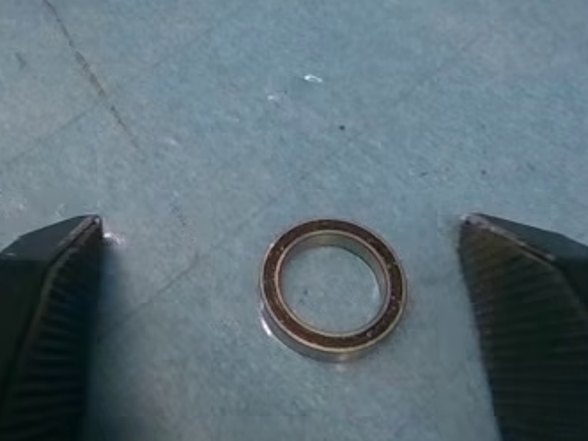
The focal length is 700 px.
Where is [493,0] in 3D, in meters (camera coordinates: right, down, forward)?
(0.042, -0.047, 0.152)

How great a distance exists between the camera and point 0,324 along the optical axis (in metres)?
0.069

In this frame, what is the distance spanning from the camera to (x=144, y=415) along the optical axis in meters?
0.094

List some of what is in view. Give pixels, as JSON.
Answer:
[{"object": "small thin loose metal ring", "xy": [333, 286]}]

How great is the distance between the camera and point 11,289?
7.3 cm

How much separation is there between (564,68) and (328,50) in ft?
0.154

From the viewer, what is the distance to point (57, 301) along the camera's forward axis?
0.077m

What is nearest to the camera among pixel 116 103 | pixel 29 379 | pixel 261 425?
pixel 29 379

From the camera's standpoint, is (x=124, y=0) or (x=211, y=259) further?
(x=124, y=0)

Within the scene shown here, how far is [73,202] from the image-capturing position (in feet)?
0.360

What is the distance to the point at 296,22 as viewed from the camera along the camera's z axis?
5.49 inches

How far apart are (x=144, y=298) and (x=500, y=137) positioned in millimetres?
70

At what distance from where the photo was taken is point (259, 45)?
0.134 m

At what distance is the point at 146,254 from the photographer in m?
0.107

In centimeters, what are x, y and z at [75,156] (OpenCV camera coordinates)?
(-3.7, -1.1, 11.4)

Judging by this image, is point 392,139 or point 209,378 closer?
point 209,378

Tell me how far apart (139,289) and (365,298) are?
1.33 inches
